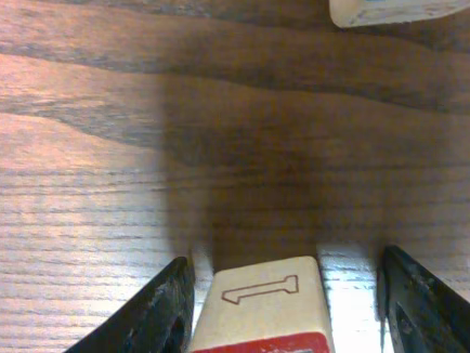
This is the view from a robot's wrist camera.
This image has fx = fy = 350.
What is the depth value of the block seen at (265, 315) in meters? No need to be exact.
0.08 m
